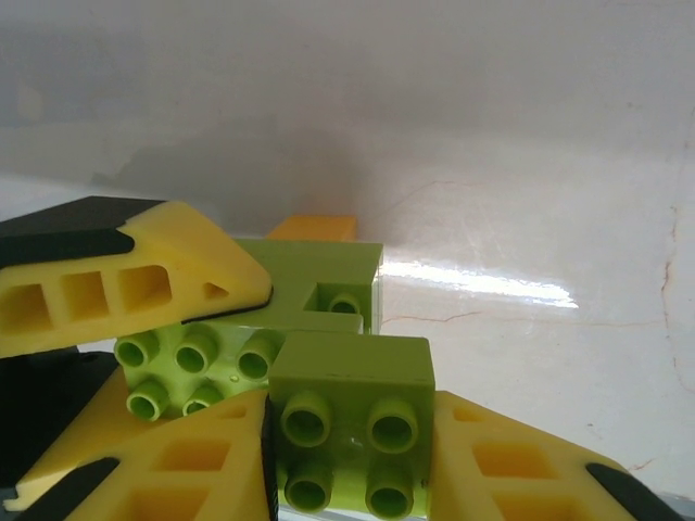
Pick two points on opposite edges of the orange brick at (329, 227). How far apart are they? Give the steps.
Real span ~ 3.5 cm
Edge pixels: (278, 226), (357, 229)
Span in the image = sqrt((357 - 278)**2 + (229 - 226)**2) = 79 px
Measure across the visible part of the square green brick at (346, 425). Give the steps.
Real span ~ 2.9 cm
Edge pixels: (275, 422), (433, 429)
Span in the image = sqrt((433 - 275)**2 + (429 - 422)**2) = 158 px
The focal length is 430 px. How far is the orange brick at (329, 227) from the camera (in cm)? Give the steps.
Depth = focal length * real span / span in the image = 430 * 3.5 / 79 = 19.1 cm
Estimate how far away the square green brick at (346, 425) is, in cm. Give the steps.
Depth = focal length * real span / span in the image = 430 * 2.9 / 158 = 7.9 cm
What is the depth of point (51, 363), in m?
0.129
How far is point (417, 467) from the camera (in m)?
0.079
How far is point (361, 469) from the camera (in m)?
0.082
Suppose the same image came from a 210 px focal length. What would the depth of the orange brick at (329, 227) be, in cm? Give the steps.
Depth = focal length * real span / span in the image = 210 * 3.5 / 79 = 9.3 cm
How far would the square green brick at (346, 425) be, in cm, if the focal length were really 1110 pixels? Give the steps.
Depth = focal length * real span / span in the image = 1110 * 2.9 / 158 = 20.4 cm
